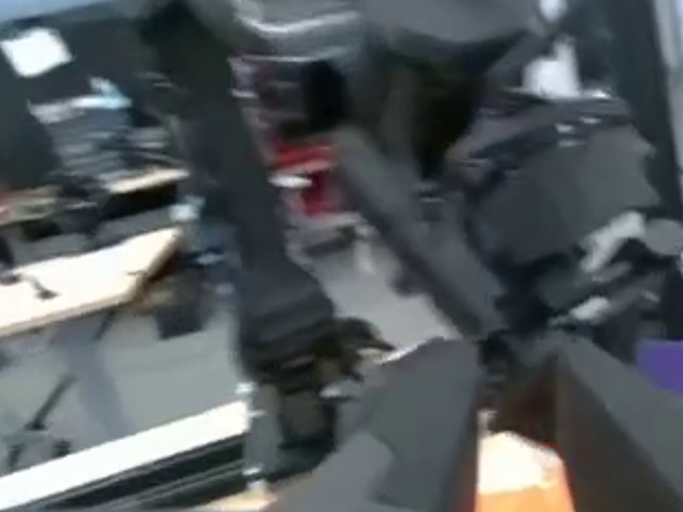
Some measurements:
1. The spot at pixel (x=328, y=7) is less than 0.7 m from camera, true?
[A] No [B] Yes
[B]
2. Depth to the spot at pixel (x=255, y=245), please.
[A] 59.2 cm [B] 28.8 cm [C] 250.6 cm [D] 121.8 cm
[A]
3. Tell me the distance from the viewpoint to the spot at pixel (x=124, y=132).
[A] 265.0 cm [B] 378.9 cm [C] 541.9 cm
[B]
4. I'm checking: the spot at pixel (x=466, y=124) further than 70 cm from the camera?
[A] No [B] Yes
[A]
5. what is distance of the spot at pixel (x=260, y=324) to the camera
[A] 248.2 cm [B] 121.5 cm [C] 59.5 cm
[C]
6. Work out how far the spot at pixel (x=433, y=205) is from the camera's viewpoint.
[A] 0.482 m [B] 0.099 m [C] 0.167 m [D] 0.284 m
[D]
